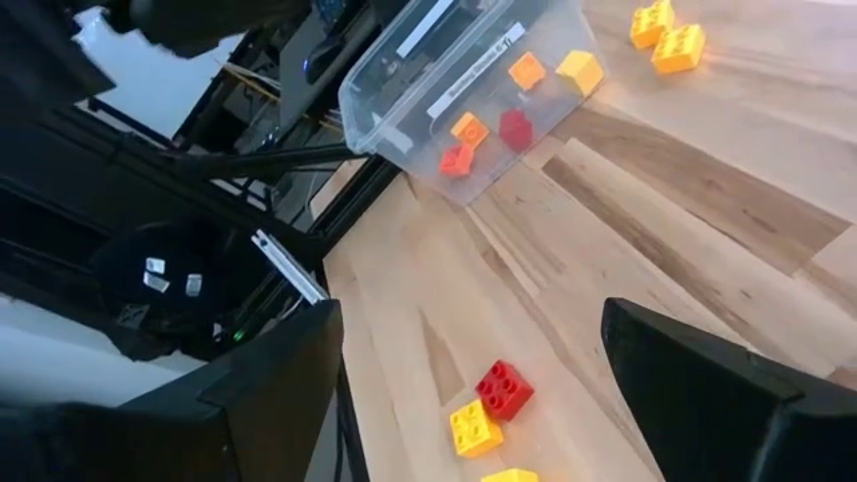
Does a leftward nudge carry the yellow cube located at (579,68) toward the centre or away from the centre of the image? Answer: toward the centre
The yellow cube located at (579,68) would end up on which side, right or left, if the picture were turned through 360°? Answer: right
